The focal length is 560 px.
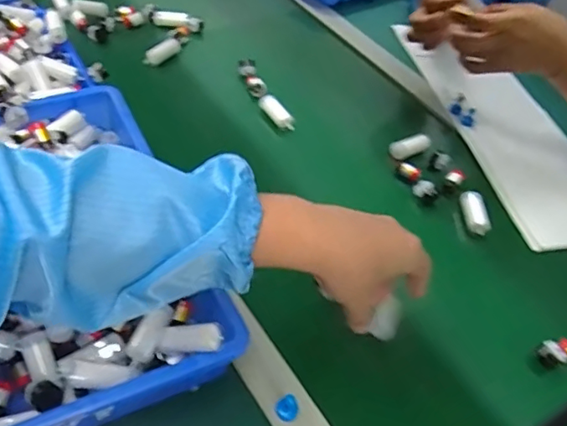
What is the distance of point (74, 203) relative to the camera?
329 mm

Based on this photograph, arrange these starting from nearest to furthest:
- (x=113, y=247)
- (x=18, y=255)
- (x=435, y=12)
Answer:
(x=18, y=255) → (x=113, y=247) → (x=435, y=12)

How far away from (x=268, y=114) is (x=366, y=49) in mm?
277

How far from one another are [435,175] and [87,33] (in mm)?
540

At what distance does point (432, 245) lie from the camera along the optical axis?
25.39 inches

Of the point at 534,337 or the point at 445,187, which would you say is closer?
the point at 534,337

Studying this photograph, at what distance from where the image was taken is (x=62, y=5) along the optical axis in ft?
2.80

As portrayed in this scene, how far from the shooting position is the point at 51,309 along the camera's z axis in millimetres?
356

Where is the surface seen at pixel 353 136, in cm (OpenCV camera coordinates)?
(11.4, -12.5, 91.9)

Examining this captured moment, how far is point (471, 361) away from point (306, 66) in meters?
0.58

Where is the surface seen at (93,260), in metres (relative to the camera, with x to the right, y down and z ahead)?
(-0.117, 0.029, 0.336)

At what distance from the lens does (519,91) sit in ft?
2.74

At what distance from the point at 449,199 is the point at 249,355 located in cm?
34.5

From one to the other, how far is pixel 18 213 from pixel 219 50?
25.64 inches

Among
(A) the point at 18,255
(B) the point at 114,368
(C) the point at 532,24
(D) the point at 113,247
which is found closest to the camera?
(A) the point at 18,255

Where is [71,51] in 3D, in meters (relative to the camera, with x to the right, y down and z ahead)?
(-0.283, -0.215, 0.728)

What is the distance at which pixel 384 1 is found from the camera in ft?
3.44

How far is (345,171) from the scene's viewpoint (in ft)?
2.97

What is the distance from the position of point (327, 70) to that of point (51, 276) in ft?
2.34

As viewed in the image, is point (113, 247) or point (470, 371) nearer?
point (113, 247)

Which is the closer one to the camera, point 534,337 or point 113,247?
point 113,247

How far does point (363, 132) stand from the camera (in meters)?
0.92

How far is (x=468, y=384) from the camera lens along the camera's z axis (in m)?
0.54
